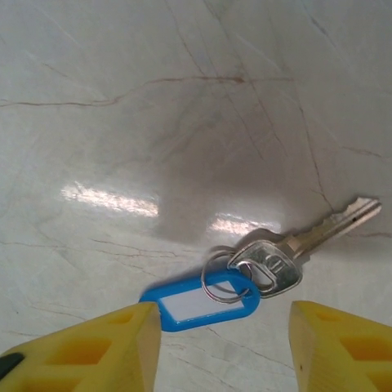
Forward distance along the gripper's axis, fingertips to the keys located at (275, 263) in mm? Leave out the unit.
18
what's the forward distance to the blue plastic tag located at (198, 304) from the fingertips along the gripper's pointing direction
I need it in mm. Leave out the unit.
21
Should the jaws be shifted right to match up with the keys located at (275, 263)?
yes
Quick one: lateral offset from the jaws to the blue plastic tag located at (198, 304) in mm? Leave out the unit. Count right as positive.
-9
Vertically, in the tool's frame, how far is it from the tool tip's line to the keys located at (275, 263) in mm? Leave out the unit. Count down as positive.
-6
